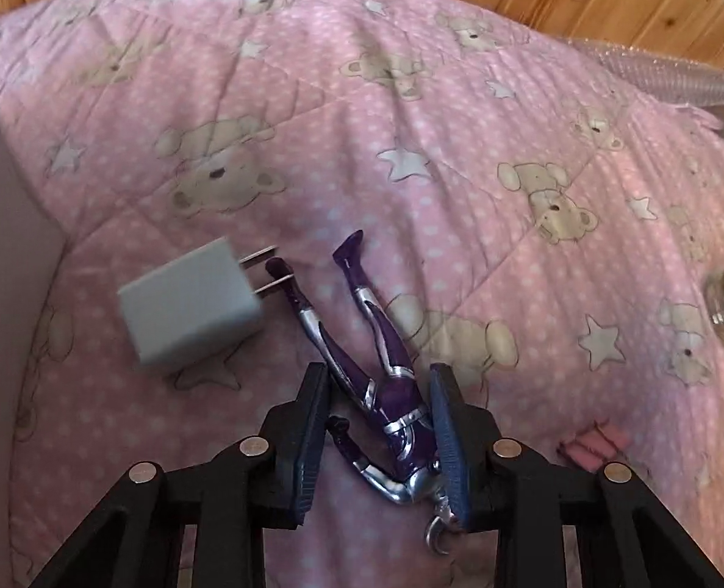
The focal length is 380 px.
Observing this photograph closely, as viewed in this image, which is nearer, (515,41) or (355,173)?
(355,173)

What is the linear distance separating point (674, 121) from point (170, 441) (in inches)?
22.73

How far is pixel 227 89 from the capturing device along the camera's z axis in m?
0.172

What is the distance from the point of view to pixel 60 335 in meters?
0.108

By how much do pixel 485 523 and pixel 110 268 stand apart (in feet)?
0.481

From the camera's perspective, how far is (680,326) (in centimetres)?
17.5

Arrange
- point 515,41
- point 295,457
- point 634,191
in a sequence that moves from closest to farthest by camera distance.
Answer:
point 295,457, point 634,191, point 515,41

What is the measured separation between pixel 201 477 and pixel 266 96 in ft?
0.582

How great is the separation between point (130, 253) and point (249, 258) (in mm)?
50

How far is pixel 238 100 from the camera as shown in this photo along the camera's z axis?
0.169 metres

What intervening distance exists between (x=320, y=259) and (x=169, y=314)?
6.1 cm

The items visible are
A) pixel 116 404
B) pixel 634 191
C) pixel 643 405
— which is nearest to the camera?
pixel 116 404

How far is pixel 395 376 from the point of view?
4.74 inches

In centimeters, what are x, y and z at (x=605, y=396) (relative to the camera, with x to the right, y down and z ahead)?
(11.2, 4.9, 14.5)

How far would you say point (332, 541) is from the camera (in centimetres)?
10.3

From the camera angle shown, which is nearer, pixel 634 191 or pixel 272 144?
pixel 272 144

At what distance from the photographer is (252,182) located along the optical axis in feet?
0.495

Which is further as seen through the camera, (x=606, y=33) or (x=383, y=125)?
(x=606, y=33)

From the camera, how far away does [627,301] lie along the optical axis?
17.1 cm

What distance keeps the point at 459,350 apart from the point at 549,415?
0.049m

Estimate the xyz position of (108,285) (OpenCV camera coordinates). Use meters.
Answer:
(-0.096, -0.002, 0.120)

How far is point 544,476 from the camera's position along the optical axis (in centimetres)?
6.4

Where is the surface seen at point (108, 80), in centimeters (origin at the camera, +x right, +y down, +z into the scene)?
(-15.4, -12.5, 16.0)
